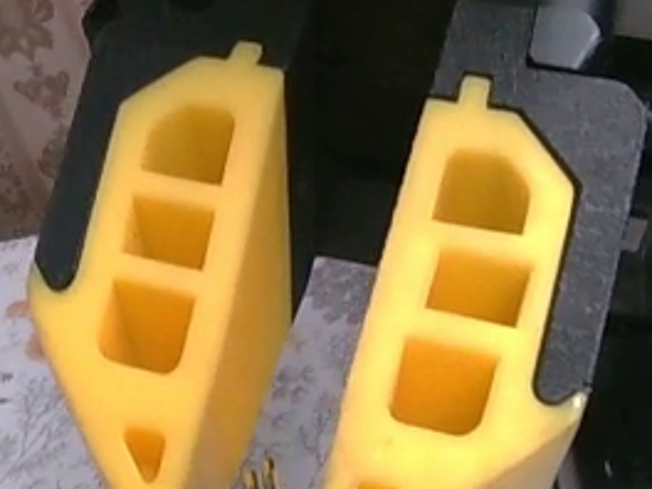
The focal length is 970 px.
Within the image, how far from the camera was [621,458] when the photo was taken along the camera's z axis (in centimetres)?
47.2

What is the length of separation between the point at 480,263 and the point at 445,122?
18 mm

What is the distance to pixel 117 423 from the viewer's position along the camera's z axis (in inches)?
4.28

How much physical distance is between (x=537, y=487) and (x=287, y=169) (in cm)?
5.4

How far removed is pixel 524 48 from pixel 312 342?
0.485 metres

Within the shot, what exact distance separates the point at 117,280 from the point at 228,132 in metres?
0.024

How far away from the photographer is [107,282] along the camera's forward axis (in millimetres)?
114

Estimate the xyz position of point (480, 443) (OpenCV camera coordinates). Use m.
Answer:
(0.017, 0.021, 0.105)

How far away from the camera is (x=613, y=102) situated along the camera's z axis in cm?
11.8

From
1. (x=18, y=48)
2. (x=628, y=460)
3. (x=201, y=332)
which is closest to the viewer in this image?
(x=201, y=332)

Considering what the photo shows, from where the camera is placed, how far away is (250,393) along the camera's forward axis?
0.439 feet

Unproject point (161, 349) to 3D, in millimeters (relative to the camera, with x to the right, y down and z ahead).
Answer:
(-21, 13, 122)

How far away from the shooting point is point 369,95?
0.149m

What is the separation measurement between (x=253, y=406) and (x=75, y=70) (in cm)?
66.2

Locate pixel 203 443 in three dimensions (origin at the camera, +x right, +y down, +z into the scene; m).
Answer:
(-0.014, 0.023, 0.112)

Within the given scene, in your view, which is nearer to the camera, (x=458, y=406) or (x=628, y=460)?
(x=458, y=406)

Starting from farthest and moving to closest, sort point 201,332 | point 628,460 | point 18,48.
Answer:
point 18,48 → point 628,460 → point 201,332

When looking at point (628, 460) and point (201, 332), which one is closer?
point (201, 332)

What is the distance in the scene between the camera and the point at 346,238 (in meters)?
0.172

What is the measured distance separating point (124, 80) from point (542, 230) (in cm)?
5.6

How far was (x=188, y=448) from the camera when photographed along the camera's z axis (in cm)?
10.7

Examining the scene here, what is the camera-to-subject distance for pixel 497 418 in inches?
4.16
